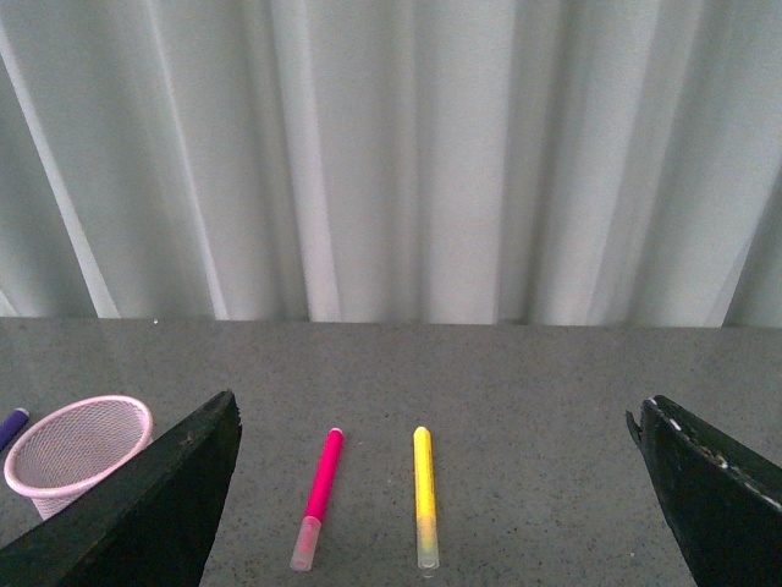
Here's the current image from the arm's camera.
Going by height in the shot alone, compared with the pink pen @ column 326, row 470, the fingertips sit higher.
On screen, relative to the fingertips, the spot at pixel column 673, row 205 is higher.
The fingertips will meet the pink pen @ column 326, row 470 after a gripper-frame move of 6.5 cm to the left, 27.0 cm down and 21.5 cm forward.
